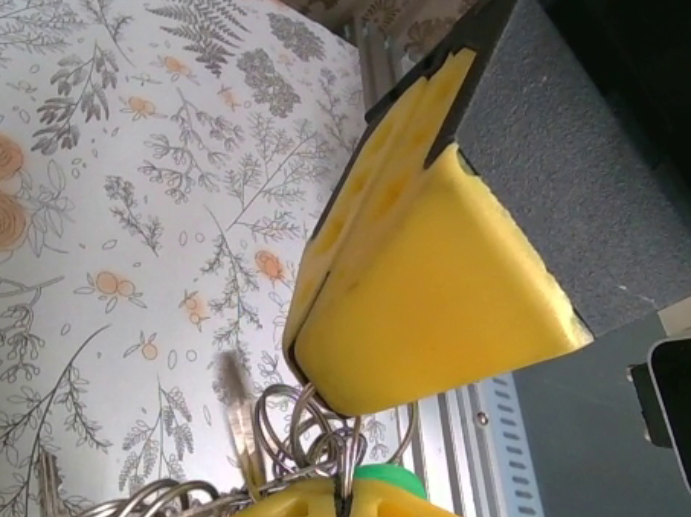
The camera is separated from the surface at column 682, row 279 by 96 mm.
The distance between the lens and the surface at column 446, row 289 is 84 mm.
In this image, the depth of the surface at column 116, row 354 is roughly 287 mm.
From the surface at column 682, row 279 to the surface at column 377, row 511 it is 61 mm.
